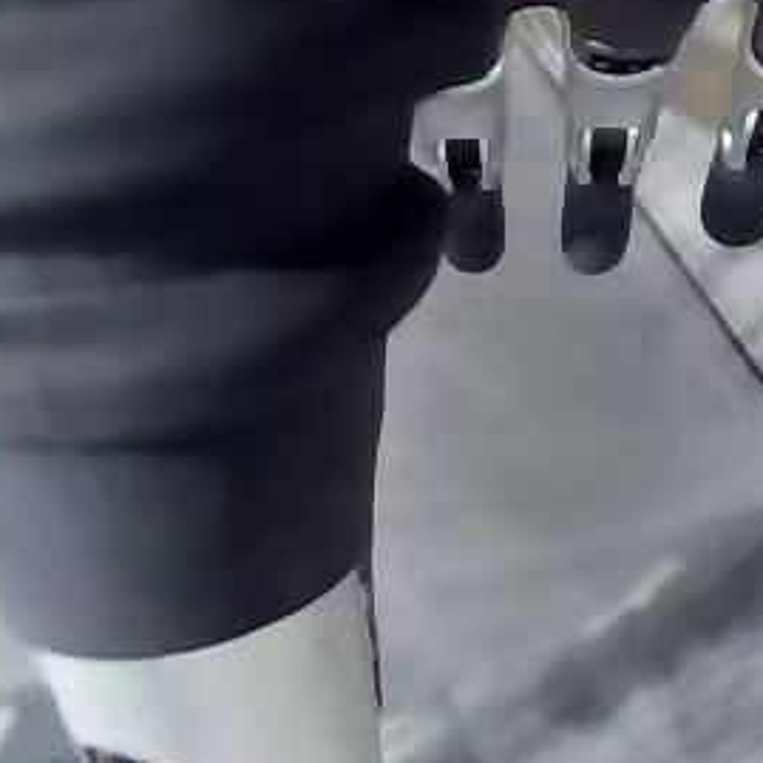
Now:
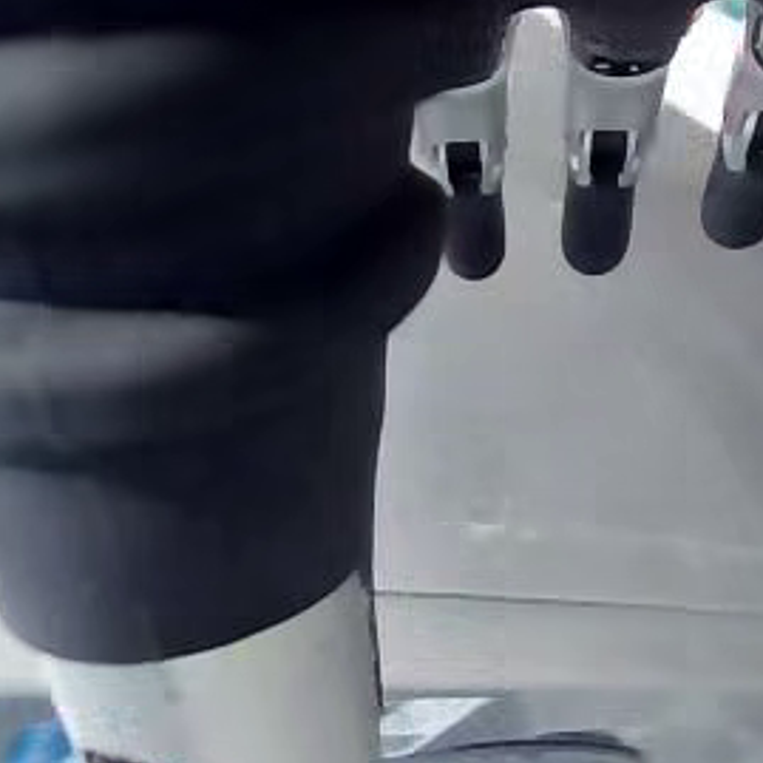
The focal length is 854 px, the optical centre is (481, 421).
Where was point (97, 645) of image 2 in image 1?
on the gripper
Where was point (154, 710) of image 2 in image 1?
on the gripper
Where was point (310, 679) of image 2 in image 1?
on the gripper
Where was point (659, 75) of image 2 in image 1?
on the gripper
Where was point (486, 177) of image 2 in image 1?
on the gripper
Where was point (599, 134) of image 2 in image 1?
on the gripper
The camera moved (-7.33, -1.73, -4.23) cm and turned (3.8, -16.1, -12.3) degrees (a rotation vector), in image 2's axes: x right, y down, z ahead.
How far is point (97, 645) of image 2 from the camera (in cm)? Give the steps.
Match in image 1: it moves with the camera, so can't triangulate
Estimated depth ≈ 6.0 cm
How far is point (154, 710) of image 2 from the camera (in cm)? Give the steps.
Match in image 1: it moves with the camera, so can't triangulate
Estimated depth ≈ 6.2 cm
